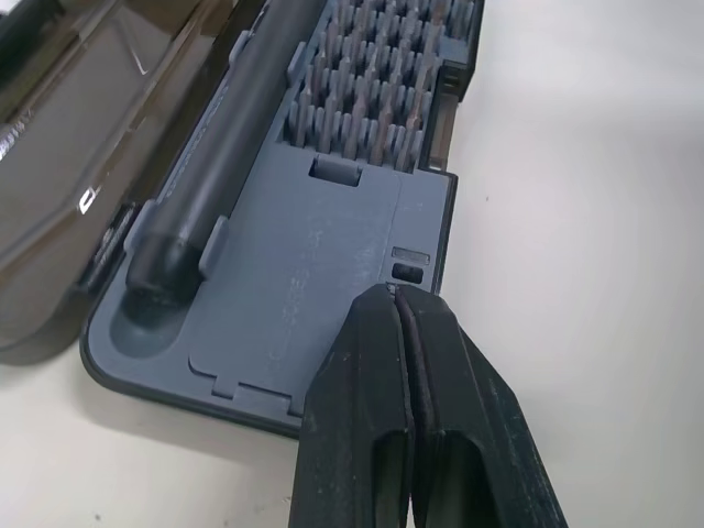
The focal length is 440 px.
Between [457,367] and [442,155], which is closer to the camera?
[457,367]

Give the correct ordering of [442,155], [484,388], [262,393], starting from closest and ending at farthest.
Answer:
[484,388], [262,393], [442,155]

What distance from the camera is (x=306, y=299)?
0.10 meters

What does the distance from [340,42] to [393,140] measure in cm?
4.4

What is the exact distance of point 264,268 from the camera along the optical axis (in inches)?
4.17

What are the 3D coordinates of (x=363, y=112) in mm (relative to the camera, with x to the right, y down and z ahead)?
(3, -46, 130)

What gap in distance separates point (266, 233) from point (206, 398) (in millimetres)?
42

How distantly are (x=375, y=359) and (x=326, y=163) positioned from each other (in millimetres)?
74

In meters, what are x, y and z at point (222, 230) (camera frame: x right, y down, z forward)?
(-0.031, -0.008, 0.104)

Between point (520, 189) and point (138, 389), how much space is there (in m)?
0.13

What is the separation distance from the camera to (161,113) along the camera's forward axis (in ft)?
0.46

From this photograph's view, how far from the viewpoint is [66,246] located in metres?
0.11

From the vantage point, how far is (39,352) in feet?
0.36

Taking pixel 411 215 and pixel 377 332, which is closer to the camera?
pixel 377 332

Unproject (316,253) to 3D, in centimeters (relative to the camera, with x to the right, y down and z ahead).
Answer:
(-0.9, -0.3, 10.9)

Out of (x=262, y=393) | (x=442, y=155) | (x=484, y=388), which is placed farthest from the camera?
(x=442, y=155)

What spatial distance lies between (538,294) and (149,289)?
106mm

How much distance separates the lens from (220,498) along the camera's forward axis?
0.328 ft

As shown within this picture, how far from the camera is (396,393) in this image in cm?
6.0

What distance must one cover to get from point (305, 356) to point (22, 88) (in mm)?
130

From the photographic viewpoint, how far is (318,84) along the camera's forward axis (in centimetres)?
13.4

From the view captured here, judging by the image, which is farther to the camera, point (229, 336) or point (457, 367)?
point (229, 336)

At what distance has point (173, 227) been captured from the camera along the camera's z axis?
9.8cm
